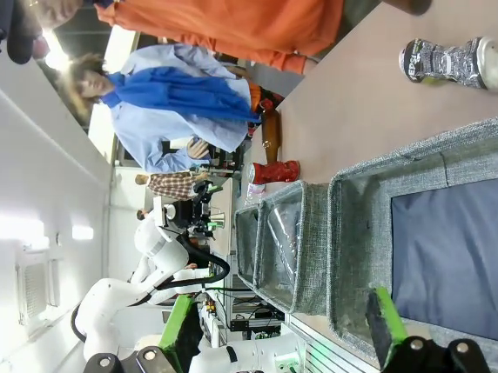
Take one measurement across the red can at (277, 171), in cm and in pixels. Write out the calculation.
Actual span: about 12.2 cm
Opposite edges: (249, 173), (299, 171)
Span in pixels = sqrt((299 - 249)^2 + (173 - 171)^2) = 50 px
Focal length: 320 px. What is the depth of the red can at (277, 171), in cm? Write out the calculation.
Depth = focal length * actual span / span in pixels = 320 * 12.2 / 50 = 78.1 cm
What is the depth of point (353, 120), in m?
0.534
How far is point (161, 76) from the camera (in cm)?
114.2
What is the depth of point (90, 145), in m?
4.057
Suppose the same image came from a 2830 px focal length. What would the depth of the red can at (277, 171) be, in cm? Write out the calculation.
Depth = focal length * actual span / span in pixels = 2830 * 12.2 / 50 = 690.5 cm
